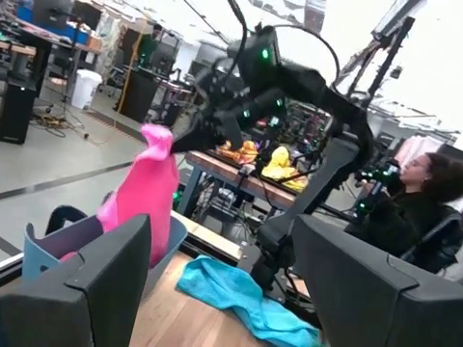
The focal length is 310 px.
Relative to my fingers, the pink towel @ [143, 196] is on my left.
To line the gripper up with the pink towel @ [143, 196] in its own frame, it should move 4 inches left and 5 inches down.
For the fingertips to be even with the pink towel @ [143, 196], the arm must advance 13 inches.
